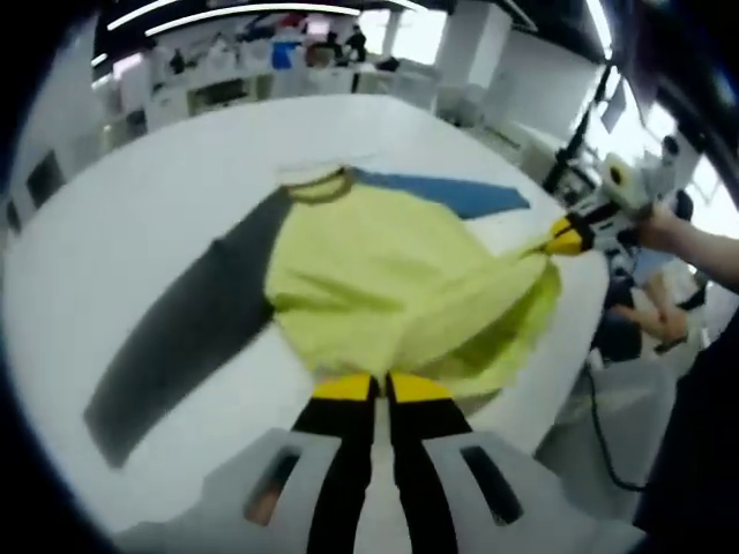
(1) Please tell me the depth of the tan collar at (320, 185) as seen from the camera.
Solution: Approx. 39.0 cm
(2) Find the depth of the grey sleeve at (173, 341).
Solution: Approx. 18.6 cm
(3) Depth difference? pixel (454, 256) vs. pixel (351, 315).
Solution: Approx. 9.3 cm
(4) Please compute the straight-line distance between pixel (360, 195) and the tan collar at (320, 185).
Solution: Approx. 7.2 cm
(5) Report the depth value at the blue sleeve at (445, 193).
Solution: Approx. 45.6 cm
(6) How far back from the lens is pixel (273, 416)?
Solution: Approx. 17.8 cm
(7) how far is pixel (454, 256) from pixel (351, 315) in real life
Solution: Approx. 17.8 cm
